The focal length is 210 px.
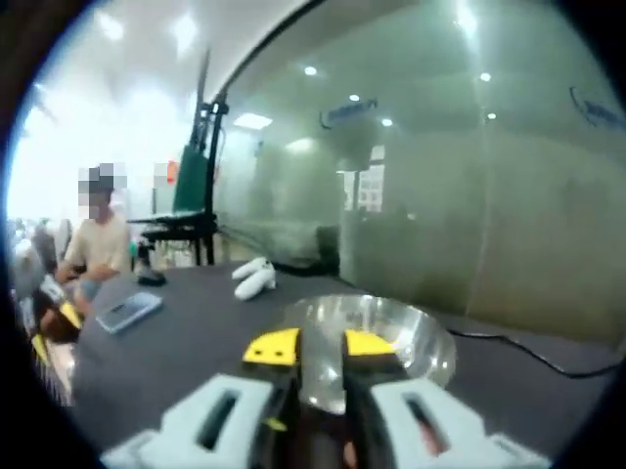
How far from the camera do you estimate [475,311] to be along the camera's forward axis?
339mm

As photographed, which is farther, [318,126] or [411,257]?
[318,126]

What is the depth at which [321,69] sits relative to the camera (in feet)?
1.99

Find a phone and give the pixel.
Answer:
(127, 312)

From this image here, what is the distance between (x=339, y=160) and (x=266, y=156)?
18.45 inches

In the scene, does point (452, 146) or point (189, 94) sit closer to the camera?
point (452, 146)

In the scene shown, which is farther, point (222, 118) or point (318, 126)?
point (222, 118)

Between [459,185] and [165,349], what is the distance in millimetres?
621

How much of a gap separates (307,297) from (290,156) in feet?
1.86

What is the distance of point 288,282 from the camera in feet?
1.83

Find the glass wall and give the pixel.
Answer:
(469, 186)

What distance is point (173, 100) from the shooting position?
220.8 cm

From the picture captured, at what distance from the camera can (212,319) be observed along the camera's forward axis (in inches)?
12.78

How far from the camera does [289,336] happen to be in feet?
0.31

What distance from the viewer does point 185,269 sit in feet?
1.85

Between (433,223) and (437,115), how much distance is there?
0.26m

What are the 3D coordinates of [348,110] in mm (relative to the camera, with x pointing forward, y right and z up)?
(551, 84, 392)

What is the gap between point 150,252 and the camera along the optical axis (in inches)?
49.88

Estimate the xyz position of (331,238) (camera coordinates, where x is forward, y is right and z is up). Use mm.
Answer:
(670, 31, -7)
